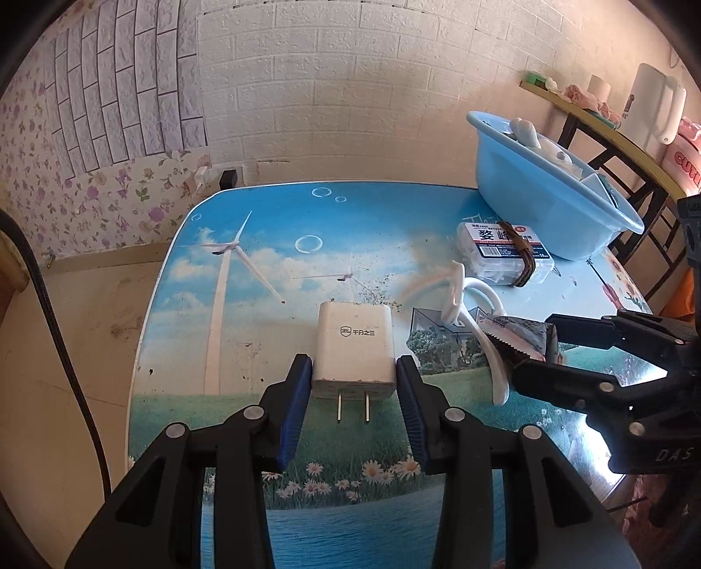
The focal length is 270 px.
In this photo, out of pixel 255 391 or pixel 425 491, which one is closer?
pixel 425 491

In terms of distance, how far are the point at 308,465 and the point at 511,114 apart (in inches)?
37.10

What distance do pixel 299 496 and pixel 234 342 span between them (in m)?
0.093

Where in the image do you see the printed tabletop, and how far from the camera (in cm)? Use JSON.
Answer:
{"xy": [245, 350], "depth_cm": 14.3}

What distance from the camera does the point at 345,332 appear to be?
0.117 meters

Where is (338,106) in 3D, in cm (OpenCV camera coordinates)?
(-3.7, -48.2, 57.5)

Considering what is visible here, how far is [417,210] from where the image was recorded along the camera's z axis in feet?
0.824

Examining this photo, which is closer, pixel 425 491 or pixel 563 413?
pixel 425 491

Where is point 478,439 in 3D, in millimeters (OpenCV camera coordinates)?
(37, 43, 64)

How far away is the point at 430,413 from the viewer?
79 millimetres

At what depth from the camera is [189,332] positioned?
146 millimetres

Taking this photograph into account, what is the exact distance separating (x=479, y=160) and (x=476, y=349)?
0.221 m

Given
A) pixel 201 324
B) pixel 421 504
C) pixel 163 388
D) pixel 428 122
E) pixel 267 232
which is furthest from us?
pixel 428 122

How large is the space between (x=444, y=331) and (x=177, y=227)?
95.9 cm

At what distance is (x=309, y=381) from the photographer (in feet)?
0.350

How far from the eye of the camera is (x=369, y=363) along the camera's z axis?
109 mm

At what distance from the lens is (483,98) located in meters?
0.554

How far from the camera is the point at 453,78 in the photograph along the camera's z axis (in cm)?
51.2
